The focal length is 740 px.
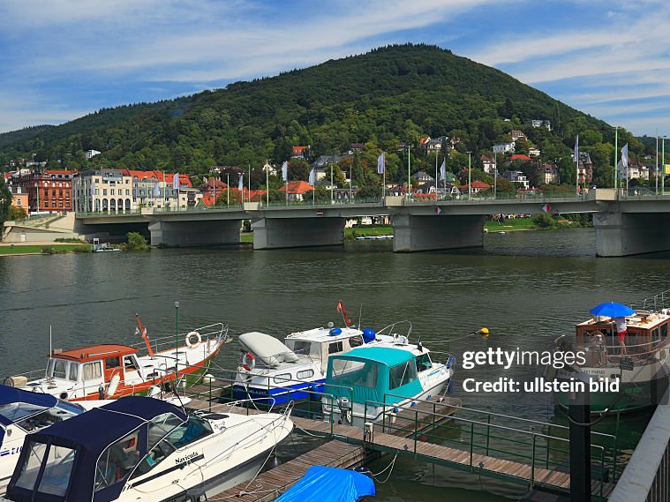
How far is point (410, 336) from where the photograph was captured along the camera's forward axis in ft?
119

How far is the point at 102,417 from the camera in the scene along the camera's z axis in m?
14.2

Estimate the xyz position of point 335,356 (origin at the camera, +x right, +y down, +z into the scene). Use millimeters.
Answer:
(28, 2989, 20706)

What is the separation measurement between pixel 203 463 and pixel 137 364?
399 inches

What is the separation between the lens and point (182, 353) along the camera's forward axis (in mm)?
28130

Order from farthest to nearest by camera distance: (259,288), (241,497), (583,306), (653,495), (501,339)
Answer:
1. (259,288)
2. (583,306)
3. (501,339)
4. (241,497)
5. (653,495)

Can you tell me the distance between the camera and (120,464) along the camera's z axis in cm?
1367

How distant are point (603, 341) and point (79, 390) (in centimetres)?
1596

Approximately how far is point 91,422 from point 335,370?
26.5ft

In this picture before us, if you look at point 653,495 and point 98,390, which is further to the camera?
point 98,390

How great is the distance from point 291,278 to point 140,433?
5317 centimetres

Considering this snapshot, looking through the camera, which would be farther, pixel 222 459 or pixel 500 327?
pixel 500 327

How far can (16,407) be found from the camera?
58.1 feet

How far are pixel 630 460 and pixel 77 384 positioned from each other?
64.7 feet

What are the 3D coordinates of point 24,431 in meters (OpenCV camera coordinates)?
(-7.04, 4.11, 16.86)

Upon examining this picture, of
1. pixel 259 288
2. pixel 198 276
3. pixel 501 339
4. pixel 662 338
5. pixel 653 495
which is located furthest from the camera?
pixel 198 276

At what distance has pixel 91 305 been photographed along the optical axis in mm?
51169

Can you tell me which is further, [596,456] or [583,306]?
[583,306]

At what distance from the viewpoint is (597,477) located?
577 inches

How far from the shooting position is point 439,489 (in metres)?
16.7

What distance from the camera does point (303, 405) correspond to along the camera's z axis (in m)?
23.2

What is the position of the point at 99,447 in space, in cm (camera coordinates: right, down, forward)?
(-420, 352, 1323)

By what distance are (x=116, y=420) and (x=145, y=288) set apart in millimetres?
48712
